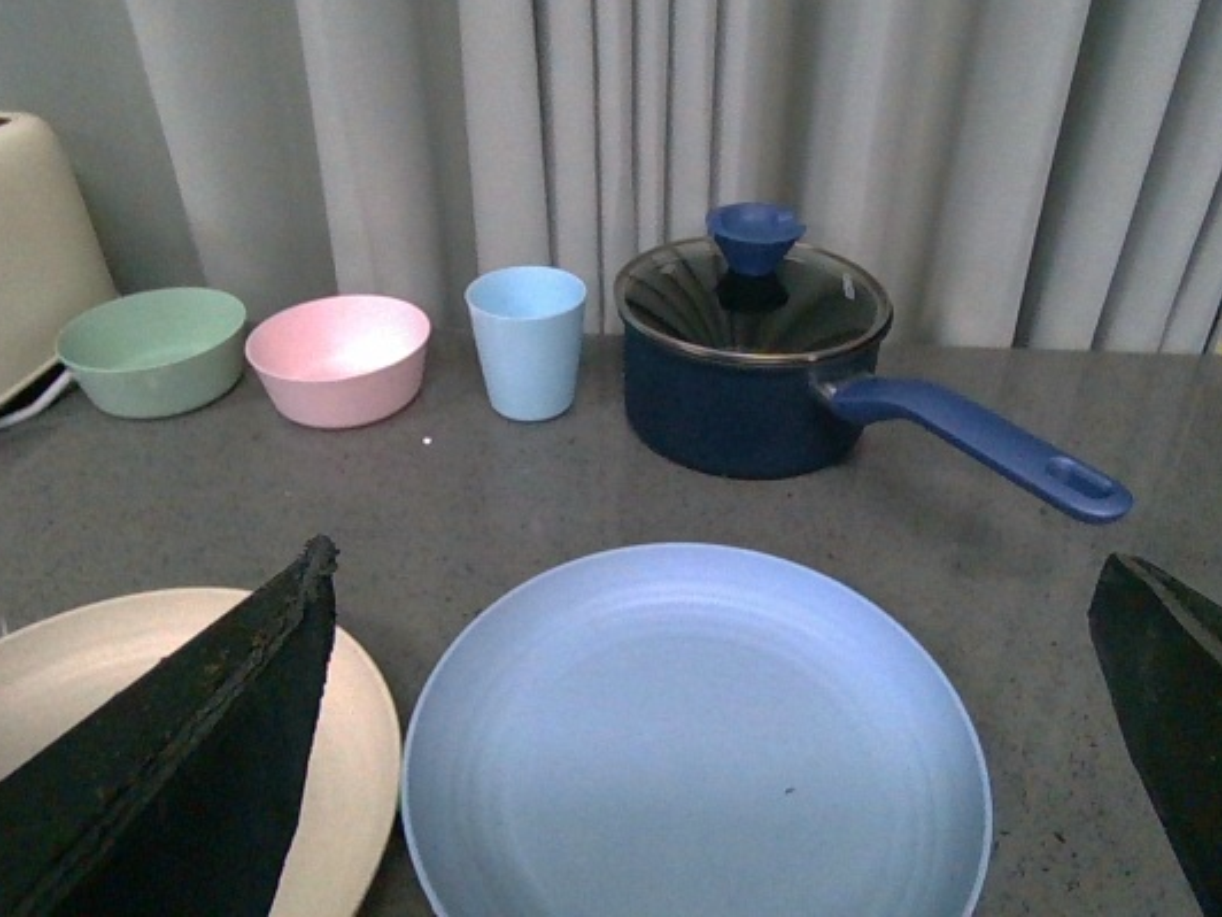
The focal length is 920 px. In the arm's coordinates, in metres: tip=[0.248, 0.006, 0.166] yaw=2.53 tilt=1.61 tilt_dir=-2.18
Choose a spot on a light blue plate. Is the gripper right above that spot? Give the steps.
Light blue plate: at (667, 731)
Spot straight below the gripper: below the image
Offset right in the image ≈ 0.001 m
Offset up in the image ≈ 0.191 m
Image right, in the arm's axes = (cos(yaw), sin(yaw)) = (cos(2.53), sin(2.53)) = (-0.819, 0.574)
Image up, in the arm's axes = (-sin(yaw), cos(yaw)) = (-0.574, -0.819)
Move = offset right × image right + offset up × image up = 0.001 × (-0.819, 0.574) + 0.191 × (-0.574, -0.819) = (-0.110, -0.156) m
Target = tip + move = (0.248, 0.006) + (-0.110, -0.156) = (0.138, -0.150) m
Distance to move = √((-0.110)² + (-0.156)²) = 0.191 m
Lined up (within 0.02 m)? 0.191 ≥ 0.02, so no
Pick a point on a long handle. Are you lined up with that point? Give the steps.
Long handle: at (1000, 444)
Spot straight below the gripper: below the image
Offset right in the image ≈ 0.154 m
Offset up in the image ≈ 0.270 m
Image right, in the arm's axes = (cos(yaw), sin(yaw)) = (cos(2.53), sin(2.53)) = (-0.819, 0.574)
Image up, in the arm's axes = (-sin(yaw), cos(yaw)) = (-0.574, -0.819)
Move = offset right × image right + offset up × image up = 0.154 × (-0.819, 0.574) + 0.270 × (-0.574, -0.819) = (-0.281, -0.133) m
Target = tip + move = (0.248, 0.006) + (-0.281, -0.133) = (-0.033, -0.127) m
Distance to move = √((-0.281)² + (-0.133)²) = 0.311 m
Lined up (within 0.02 m)? 0.311 ≥ 0.02, so no
